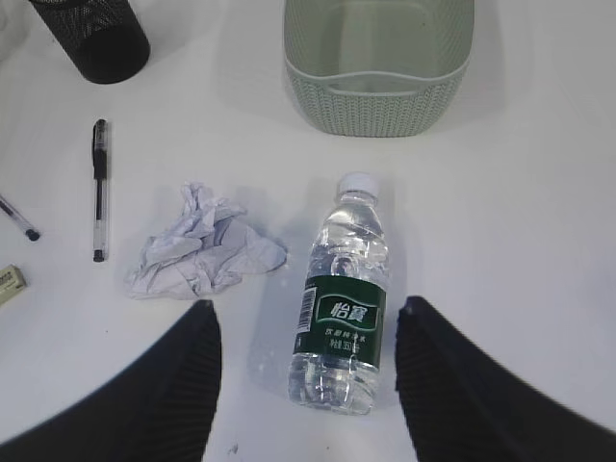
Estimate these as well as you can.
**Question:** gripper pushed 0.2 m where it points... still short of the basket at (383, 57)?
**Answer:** Yep.

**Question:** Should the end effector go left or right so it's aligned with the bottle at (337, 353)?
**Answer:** right

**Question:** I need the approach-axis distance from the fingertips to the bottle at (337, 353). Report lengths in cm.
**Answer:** 13.8

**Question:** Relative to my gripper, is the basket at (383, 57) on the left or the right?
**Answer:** right

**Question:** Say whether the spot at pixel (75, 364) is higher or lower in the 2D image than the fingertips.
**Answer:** Lower.

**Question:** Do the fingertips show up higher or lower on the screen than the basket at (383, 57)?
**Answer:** Lower.

